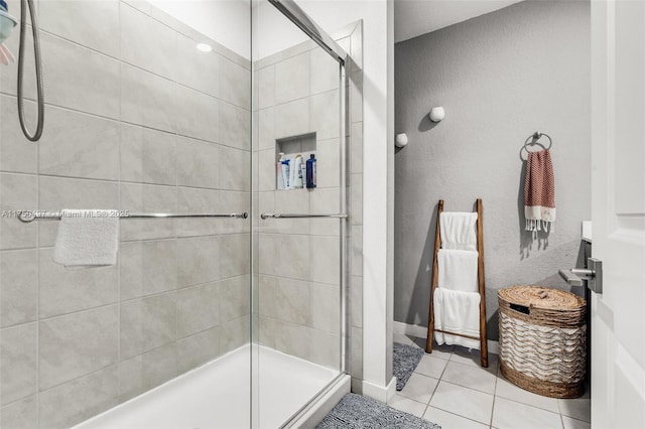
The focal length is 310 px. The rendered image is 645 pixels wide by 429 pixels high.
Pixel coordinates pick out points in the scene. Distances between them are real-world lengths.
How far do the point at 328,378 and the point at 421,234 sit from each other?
1.34 meters

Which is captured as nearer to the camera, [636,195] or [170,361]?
[636,195]

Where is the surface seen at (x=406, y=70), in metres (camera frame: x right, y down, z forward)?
(0.69, -1.17, 2.56)

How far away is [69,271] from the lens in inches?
44.9

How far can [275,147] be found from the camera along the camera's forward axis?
138cm

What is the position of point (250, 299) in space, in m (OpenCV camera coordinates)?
(-0.30, 0.36, 1.31)

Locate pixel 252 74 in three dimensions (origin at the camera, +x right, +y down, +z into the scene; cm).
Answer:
(-29, -57, 128)

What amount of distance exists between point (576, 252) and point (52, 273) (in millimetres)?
2698

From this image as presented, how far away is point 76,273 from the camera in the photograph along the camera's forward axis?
1.15 metres

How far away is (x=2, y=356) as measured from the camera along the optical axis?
3.32 ft

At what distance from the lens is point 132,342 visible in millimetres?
1308

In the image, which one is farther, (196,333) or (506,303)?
(506,303)

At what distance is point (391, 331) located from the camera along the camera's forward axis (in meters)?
1.71

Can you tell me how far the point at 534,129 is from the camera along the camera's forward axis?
2.08 meters

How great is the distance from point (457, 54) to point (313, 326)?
2.18 metres

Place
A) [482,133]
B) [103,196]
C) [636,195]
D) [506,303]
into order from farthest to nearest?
[482,133]
[506,303]
[103,196]
[636,195]

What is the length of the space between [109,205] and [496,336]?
2440mm

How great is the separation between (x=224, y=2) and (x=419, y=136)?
165 cm

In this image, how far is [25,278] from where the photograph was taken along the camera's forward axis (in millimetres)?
1043

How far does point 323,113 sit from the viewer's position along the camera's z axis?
159cm

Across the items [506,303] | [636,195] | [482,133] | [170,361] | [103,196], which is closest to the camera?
[636,195]

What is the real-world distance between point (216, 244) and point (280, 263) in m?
0.38

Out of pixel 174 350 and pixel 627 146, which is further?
pixel 174 350
